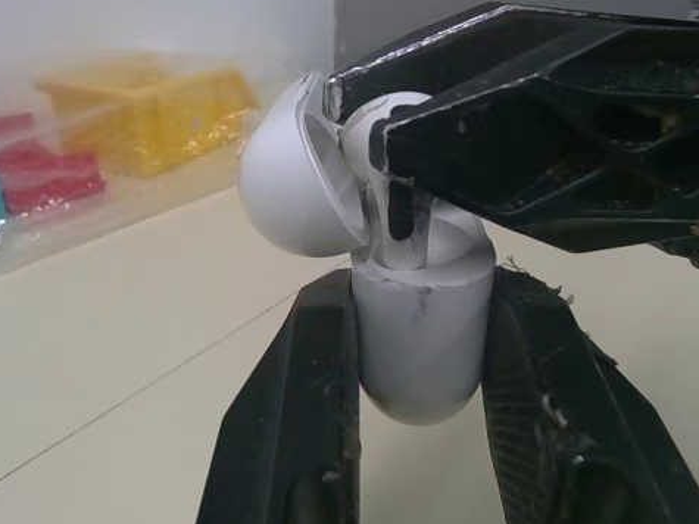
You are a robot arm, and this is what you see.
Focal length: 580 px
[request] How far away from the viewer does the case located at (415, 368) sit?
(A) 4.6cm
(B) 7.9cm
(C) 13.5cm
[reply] B
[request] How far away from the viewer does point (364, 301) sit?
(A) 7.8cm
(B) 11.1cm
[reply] A
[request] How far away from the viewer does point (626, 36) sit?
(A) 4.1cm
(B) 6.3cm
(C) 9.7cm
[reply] B
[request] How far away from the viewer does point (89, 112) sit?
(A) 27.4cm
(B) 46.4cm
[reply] B
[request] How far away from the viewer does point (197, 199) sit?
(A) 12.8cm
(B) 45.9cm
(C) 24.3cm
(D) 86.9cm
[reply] B
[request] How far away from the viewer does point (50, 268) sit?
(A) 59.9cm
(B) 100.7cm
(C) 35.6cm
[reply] C
